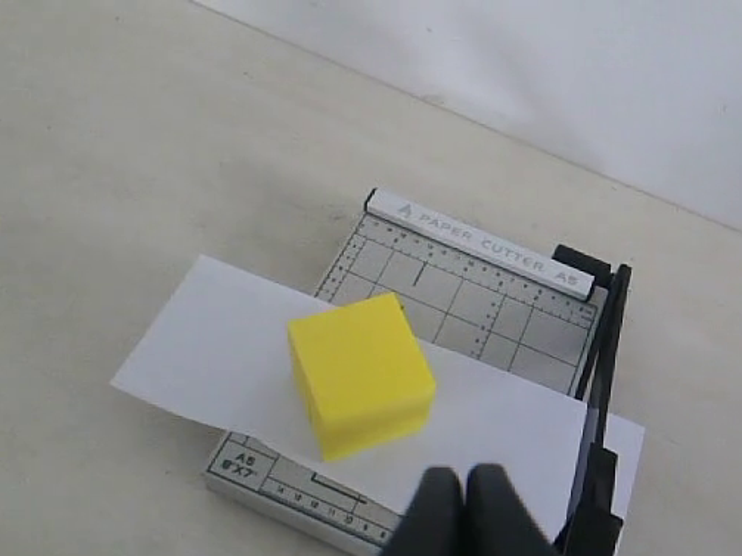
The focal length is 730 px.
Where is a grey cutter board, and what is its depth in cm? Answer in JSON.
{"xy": [472, 306], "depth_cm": 47.9}
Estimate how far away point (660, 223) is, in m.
0.593
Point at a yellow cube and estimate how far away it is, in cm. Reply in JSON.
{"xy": [365, 379], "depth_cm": 37.3}
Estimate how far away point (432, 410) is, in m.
0.436
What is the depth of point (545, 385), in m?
0.457
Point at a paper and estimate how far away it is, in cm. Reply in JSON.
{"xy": [210, 362], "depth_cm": 42.9}
